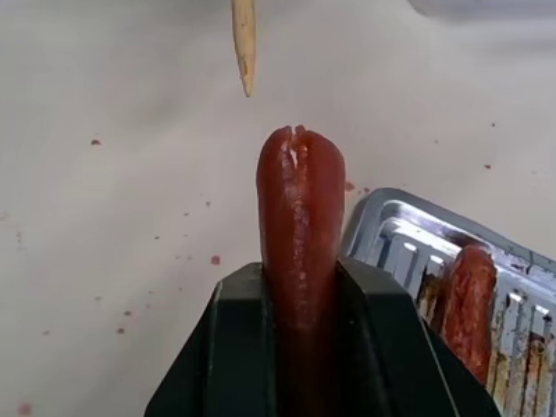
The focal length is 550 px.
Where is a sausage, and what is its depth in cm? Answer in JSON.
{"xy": [471, 277], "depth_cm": 21.1}
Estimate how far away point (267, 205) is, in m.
0.091
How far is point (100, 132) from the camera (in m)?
0.231
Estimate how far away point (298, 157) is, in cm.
9.2
